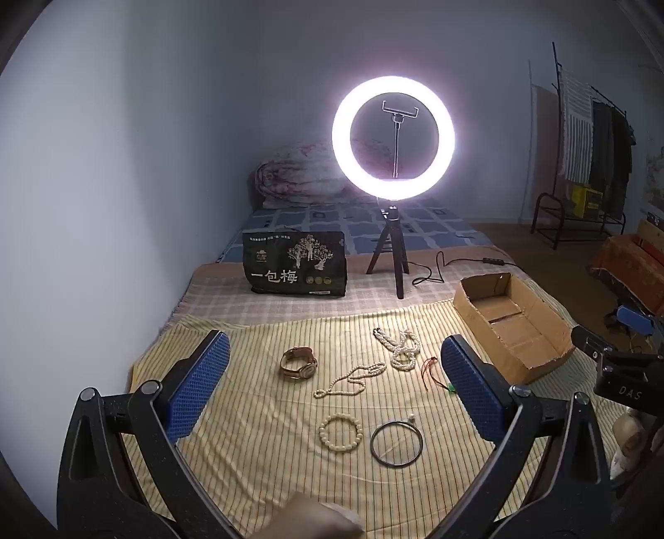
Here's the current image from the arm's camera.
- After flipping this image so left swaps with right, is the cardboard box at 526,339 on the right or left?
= left
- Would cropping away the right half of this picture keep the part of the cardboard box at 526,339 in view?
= no
